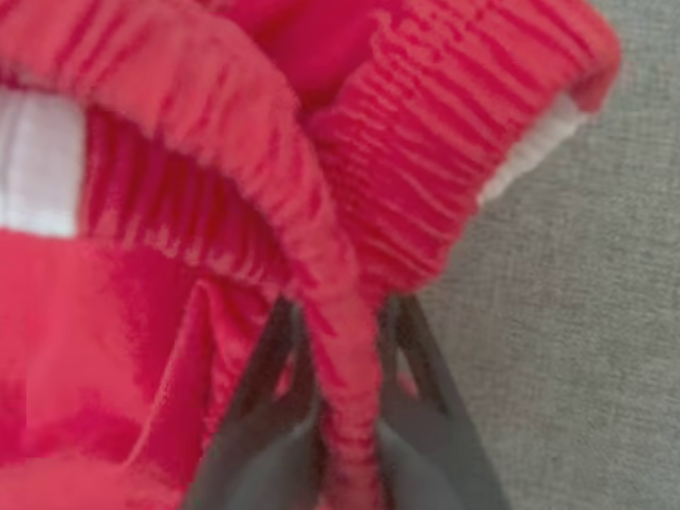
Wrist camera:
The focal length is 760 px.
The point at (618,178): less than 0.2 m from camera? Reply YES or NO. YES
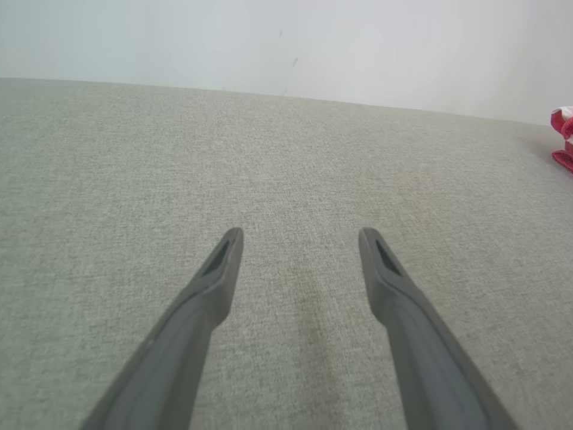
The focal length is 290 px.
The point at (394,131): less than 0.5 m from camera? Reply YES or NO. YES
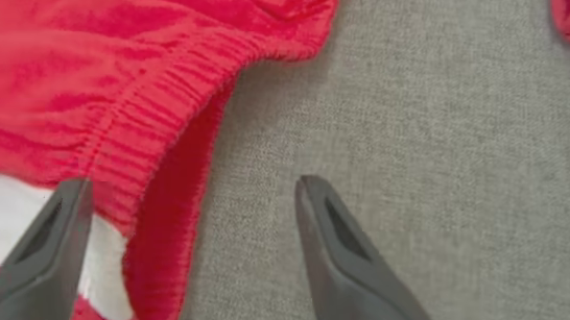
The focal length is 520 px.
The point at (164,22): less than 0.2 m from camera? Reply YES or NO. YES
